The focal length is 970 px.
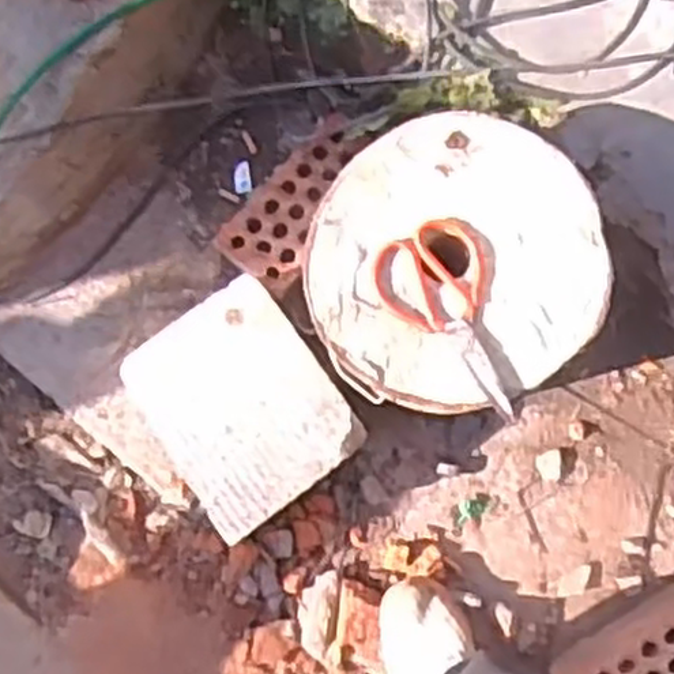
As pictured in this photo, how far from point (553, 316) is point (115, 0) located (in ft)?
2.098

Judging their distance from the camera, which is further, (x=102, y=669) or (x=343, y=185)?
(x=102, y=669)

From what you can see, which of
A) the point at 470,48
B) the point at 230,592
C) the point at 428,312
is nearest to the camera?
the point at 428,312

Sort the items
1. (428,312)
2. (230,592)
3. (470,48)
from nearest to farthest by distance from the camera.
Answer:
(428,312) < (470,48) < (230,592)

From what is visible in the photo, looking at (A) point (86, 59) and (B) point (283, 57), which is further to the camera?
(B) point (283, 57)

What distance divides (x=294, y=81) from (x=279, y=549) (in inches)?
24.04

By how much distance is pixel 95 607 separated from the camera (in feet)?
4.118

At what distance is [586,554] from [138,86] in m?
0.815

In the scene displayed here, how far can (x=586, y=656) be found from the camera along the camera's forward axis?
3.966 feet

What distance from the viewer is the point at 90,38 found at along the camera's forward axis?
44.04 inches

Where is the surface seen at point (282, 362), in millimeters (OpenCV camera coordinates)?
(-64, 30, 1132)

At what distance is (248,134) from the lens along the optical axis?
1.294 metres

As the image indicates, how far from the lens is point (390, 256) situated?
958 millimetres

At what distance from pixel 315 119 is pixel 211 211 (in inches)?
7.29

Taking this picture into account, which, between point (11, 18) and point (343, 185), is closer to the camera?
point (343, 185)

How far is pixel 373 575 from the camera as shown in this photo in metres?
1.252

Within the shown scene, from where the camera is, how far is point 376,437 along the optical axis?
1270 mm

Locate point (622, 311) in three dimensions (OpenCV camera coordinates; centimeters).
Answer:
(35.9, -3.4, 125.0)

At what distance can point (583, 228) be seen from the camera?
3.132 ft

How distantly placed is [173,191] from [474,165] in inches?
19.12

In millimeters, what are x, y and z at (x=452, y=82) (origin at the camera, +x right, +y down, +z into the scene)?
(130, -287, 1095)

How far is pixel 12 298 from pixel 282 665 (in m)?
0.589

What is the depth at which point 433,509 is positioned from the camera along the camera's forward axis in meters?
1.263
